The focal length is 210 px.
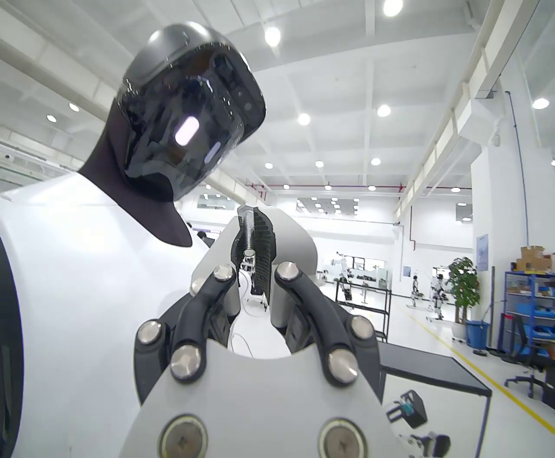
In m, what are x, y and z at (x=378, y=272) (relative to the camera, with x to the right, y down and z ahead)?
(3.573, 1.674, 6.567)

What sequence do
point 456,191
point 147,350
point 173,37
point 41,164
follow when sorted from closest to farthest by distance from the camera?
point 147,350 < point 173,37 < point 41,164 < point 456,191

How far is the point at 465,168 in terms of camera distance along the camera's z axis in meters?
5.14

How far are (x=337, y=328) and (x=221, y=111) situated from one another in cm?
28.6

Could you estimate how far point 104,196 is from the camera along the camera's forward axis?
228mm

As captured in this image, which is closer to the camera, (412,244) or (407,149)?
(407,149)

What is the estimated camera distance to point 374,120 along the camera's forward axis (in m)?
4.76

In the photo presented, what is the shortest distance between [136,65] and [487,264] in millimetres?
5604

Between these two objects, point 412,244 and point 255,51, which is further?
point 412,244

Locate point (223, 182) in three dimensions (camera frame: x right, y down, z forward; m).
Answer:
(-1.470, -1.273, 7.034)

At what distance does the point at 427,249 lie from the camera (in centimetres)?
641.1

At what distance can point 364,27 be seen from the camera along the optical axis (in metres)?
3.17

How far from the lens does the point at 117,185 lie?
25.0 cm

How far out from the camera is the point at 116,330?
16.3 centimetres

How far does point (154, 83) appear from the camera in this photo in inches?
9.18

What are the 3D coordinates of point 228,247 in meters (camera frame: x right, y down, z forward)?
(-0.019, 0.013, 0.104)

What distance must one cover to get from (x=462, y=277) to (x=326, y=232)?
13.463 feet

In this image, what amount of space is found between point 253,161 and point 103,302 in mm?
7016

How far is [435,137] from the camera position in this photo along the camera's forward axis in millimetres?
4750

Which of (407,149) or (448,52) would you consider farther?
(407,149)

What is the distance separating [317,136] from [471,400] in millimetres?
5696

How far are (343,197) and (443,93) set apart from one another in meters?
4.18

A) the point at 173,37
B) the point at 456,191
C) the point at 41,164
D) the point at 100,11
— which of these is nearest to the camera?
the point at 173,37
